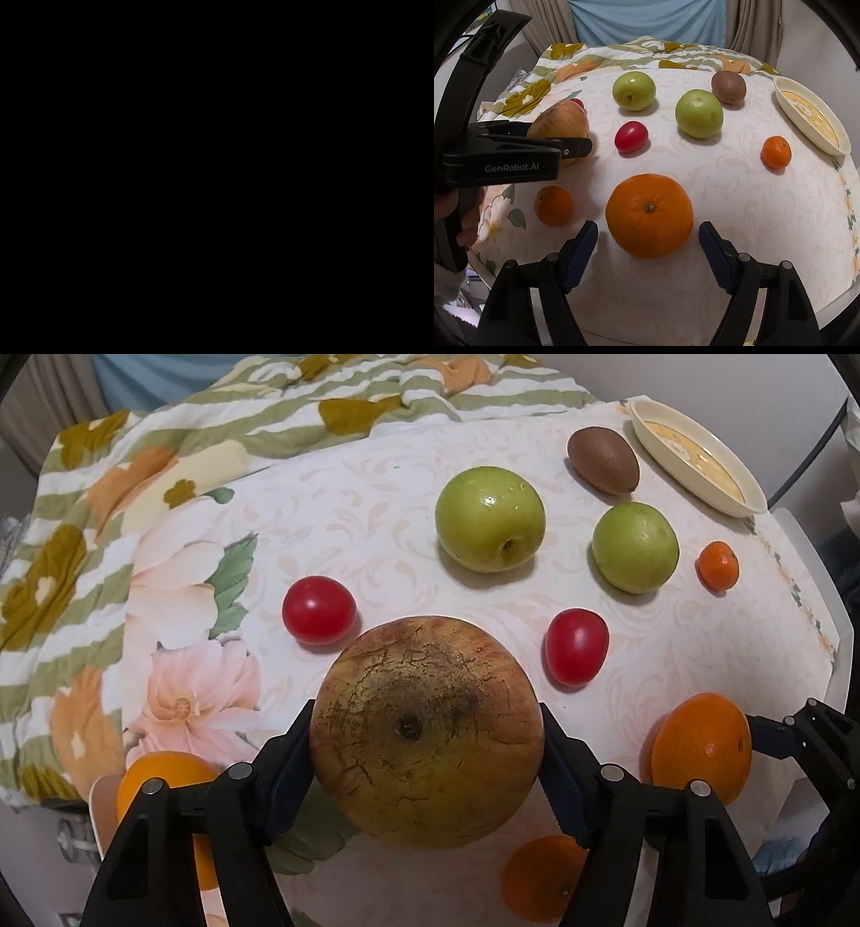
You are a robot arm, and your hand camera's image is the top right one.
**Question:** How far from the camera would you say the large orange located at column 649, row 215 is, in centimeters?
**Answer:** ~8.9 cm

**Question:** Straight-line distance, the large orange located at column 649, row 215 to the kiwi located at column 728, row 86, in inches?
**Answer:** ~7.5 in

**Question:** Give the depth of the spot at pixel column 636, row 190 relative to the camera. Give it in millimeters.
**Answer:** ~97 mm

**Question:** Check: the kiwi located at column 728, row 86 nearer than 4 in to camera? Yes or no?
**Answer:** no

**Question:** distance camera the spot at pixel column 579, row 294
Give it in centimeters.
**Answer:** ~10.3 cm

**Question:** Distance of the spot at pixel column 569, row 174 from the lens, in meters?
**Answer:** ~0.162 m

